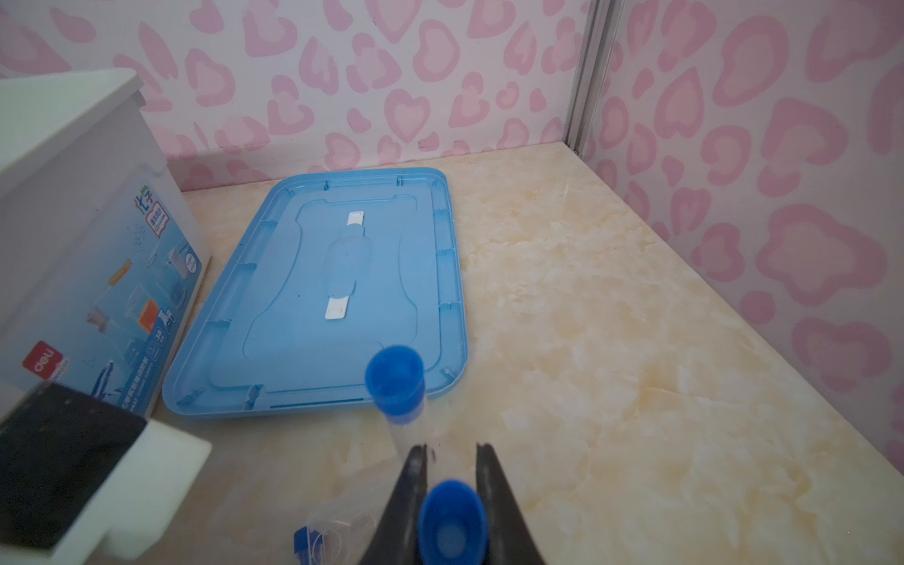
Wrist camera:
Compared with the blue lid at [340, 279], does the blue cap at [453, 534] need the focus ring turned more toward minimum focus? Yes
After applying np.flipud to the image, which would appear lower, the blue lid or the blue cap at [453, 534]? The blue lid
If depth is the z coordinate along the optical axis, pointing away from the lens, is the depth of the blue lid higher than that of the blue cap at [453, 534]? Yes
